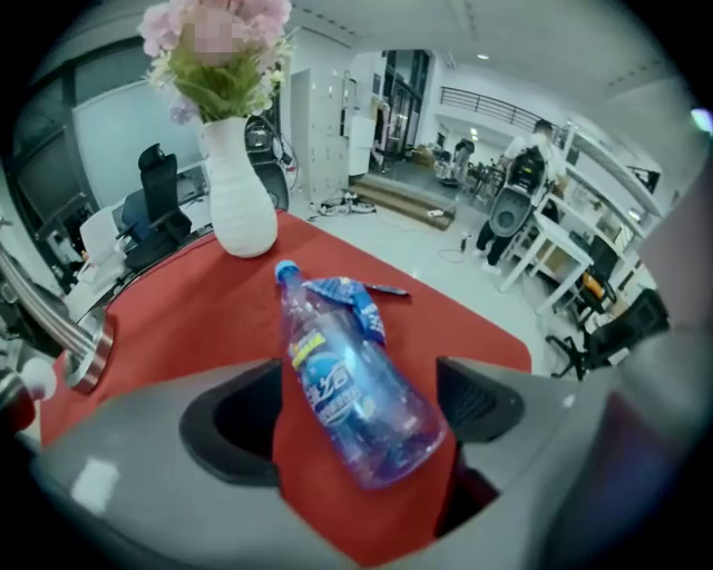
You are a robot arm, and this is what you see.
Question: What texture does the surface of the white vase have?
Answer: Horizontal ridges

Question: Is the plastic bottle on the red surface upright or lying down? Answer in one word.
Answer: Lying

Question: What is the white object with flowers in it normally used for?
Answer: It is used for holding and displaying flowers.

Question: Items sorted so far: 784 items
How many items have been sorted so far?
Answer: So far, 784 items have been sorted.

Question: How do point column 449, row 262 and the blue wrapper @ column 360, row 303 compare, which is closer to the camera?
Answer: blue wrapper @ column 360, row 303

Question: Now find how far point column 323, row 224 is from the blue wrapper @ column 360, row 303. Answer in meters.
Answer: 1.91

Question: How distant is point column 309, row 170 from point column 449, row 262 (meters)?
Answer: 2.12

Question: Estimate the distance that separates point column 445, row 262 and point column 390, row 342. Answer in meters.
Answer: 1.70

